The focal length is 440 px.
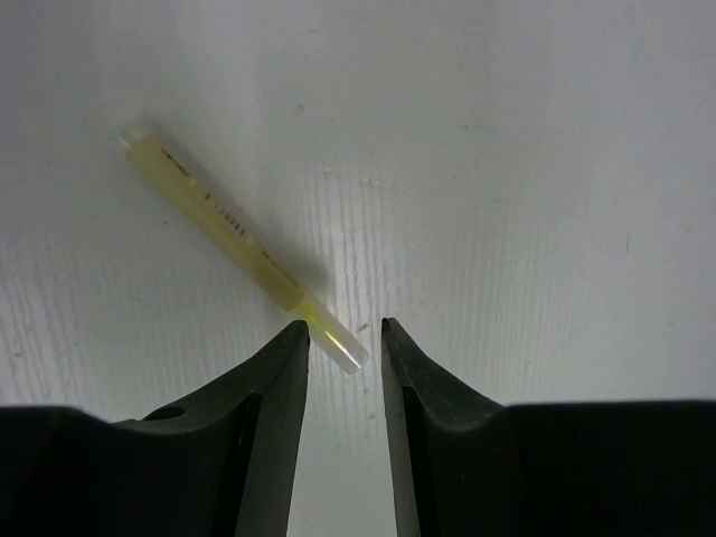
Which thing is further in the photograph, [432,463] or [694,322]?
[694,322]

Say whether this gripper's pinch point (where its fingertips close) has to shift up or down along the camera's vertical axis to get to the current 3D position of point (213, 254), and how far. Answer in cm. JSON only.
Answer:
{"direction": "up", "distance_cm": 2.6}

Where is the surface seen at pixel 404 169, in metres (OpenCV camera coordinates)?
(0.018, -0.041, 0.177)

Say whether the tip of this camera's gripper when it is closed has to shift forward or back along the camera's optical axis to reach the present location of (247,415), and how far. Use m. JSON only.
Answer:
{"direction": "back", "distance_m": 0.075}

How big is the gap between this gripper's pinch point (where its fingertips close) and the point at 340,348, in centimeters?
3.8

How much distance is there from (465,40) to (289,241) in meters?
0.105

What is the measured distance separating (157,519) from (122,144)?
0.428ft

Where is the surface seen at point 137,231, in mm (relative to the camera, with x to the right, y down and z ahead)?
(-77, -14, 151)

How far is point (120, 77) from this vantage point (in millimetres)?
139

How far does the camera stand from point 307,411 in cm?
18.8

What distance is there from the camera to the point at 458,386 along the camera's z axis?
0.290 feet

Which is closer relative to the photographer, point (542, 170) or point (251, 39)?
point (251, 39)

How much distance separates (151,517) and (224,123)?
0.133 meters

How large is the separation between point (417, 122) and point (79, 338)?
0.147m

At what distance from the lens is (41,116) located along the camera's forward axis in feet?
0.443

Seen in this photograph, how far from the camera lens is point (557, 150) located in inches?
7.77

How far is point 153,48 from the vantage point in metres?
0.140

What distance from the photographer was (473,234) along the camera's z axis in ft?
0.636

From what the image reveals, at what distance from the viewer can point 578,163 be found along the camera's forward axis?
20.3 cm

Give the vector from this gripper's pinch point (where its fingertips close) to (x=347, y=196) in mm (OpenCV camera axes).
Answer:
(0, -48, 23)

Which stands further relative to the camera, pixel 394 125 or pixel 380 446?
pixel 380 446

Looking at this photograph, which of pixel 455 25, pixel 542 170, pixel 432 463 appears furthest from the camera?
pixel 542 170

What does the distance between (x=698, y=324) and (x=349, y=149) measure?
0.777 feet

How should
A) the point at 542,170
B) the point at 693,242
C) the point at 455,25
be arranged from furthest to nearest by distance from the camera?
the point at 693,242 → the point at 542,170 → the point at 455,25

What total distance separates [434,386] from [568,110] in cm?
16.3

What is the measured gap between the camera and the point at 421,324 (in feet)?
0.643

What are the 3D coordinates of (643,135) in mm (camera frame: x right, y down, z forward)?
(137, -66, 212)
